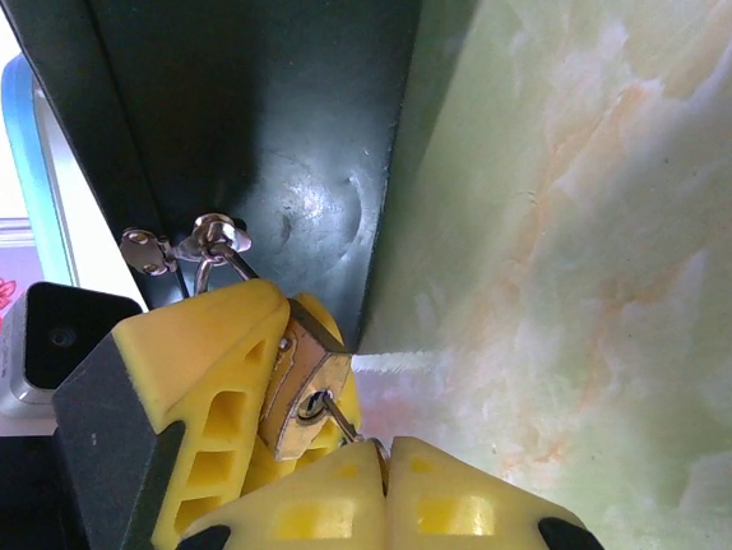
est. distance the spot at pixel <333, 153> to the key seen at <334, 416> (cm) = 8
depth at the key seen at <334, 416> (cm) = 12
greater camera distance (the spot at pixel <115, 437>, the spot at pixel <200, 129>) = spot at pixel <200, 129>
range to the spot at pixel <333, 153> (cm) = 15
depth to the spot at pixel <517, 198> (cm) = 12
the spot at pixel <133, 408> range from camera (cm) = 11
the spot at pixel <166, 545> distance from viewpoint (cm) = 10
